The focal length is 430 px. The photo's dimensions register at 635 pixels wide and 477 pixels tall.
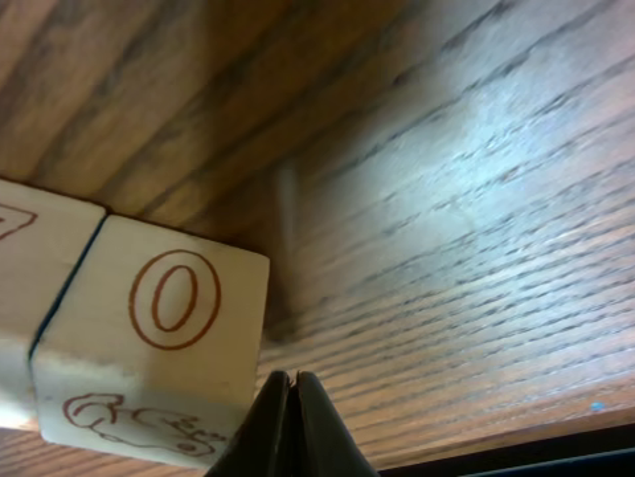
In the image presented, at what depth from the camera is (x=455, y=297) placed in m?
0.090

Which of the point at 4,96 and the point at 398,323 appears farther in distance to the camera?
the point at 398,323

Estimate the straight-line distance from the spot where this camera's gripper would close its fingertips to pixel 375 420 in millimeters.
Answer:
46

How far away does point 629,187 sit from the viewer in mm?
71

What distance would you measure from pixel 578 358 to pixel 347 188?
74 mm

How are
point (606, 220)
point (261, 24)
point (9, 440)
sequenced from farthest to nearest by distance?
point (9, 440)
point (606, 220)
point (261, 24)

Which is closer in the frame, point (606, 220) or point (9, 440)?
point (606, 220)

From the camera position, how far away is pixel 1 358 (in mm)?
60

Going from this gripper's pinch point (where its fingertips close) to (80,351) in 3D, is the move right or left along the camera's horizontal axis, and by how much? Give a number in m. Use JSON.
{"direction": "left", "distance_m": 0.029}

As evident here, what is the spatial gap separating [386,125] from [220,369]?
0.149 feet

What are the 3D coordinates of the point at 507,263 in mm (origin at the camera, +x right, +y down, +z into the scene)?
(36, 5, 83)

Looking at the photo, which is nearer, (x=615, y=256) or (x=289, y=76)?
(x=289, y=76)

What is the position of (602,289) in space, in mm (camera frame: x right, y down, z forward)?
(56, 10, 88)

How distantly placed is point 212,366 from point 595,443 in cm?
12.3

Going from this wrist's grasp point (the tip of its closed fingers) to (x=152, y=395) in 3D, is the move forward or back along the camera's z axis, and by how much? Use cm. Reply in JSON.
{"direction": "back", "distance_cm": 3.0}

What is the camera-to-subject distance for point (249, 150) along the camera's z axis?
0.067m

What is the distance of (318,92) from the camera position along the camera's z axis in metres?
0.061

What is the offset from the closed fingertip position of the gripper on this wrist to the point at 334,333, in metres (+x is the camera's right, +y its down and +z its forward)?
(0.010, -0.013, 0.004)

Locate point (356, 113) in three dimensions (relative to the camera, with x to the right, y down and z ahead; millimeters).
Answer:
(6, -18, 63)

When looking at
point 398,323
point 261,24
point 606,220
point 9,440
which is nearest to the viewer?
point 261,24

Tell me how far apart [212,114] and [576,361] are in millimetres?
99

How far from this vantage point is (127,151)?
67 millimetres

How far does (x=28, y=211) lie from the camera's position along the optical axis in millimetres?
69

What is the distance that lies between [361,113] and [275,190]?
0.063ft

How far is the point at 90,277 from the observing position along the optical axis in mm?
68

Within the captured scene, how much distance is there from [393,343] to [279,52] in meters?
0.070

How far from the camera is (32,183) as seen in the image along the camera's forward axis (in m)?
0.072
